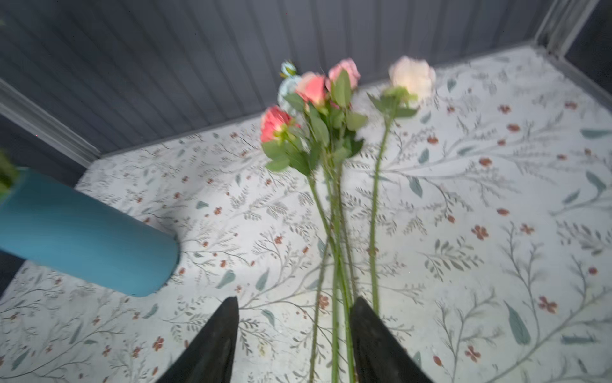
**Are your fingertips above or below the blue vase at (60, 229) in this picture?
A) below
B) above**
A

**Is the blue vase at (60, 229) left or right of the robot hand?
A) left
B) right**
A

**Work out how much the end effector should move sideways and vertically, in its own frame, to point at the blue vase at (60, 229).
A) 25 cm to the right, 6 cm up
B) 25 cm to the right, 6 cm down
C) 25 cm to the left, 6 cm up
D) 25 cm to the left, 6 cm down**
D

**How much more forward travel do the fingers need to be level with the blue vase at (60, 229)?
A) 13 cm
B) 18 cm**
A

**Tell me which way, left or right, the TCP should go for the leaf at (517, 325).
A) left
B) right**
B

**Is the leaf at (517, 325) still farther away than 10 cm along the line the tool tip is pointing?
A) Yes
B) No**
B

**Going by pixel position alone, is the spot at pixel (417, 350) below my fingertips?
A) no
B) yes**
B

